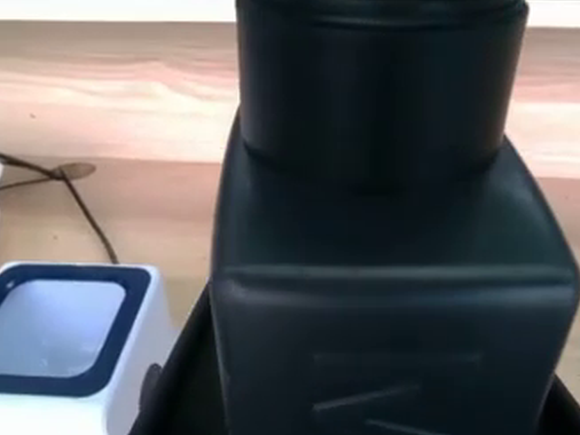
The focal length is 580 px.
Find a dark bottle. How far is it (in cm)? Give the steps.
Pixel: (398, 277)
Opposite edges: (213, 248), (568, 248)
Size in pixels = 568 − 213 = 355 px
True size ≈ 3.6 cm
Distance = focal length × true size ÷ size in pixels = 580 × 3.6 ÷ 355 = 5.9 cm
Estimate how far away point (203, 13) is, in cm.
45.3
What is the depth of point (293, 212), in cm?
6.2
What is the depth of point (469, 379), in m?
0.061
